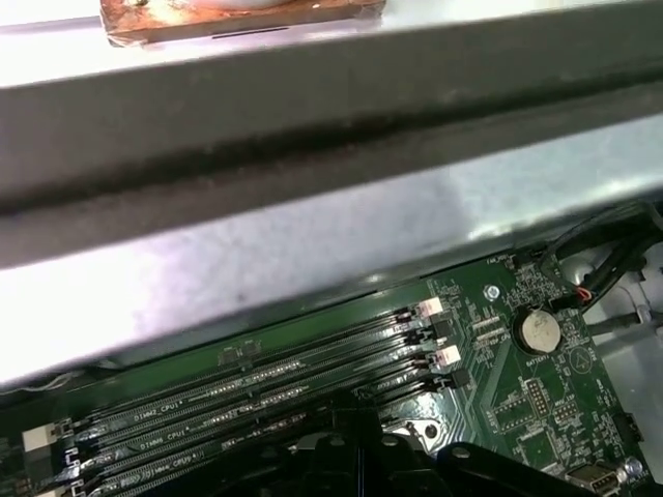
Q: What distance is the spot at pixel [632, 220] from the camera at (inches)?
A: 9.2 inches.
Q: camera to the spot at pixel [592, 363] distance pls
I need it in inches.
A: 7.7 inches.
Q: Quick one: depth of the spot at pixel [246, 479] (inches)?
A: 3.5 inches.
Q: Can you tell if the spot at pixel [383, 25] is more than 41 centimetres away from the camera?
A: No.
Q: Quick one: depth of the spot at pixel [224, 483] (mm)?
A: 85 millimetres.
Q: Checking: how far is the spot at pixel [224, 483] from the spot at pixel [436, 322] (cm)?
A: 10.9 centimetres.
